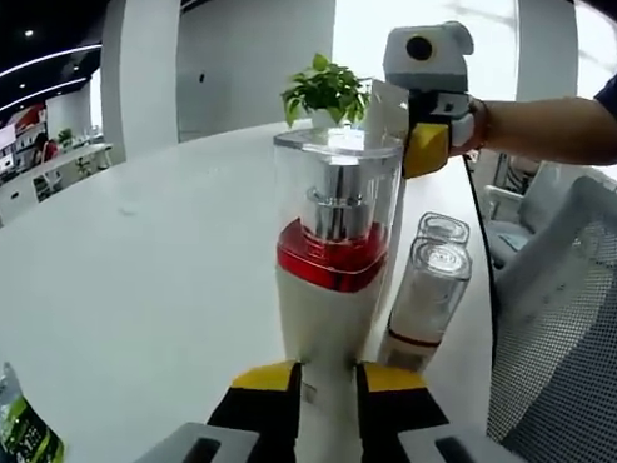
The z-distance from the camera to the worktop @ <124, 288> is 9.7 inches.
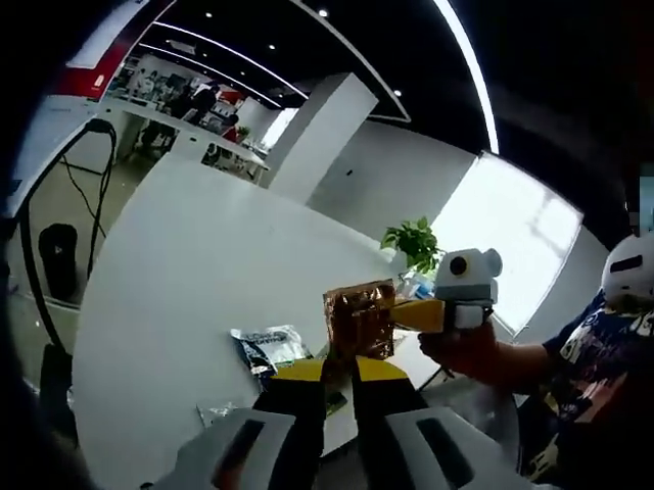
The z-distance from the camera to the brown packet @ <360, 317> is 5.5 inches.
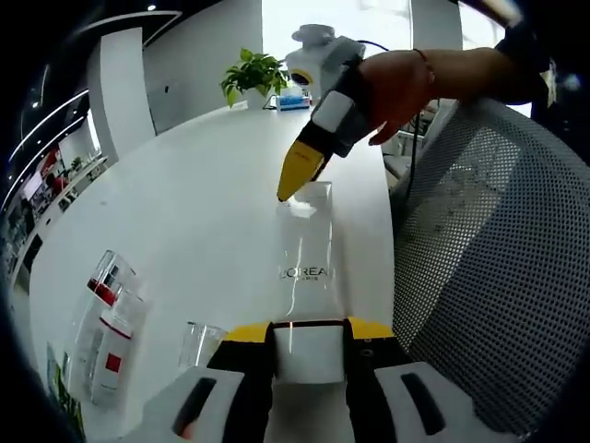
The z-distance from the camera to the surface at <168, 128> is 88.5 inches.
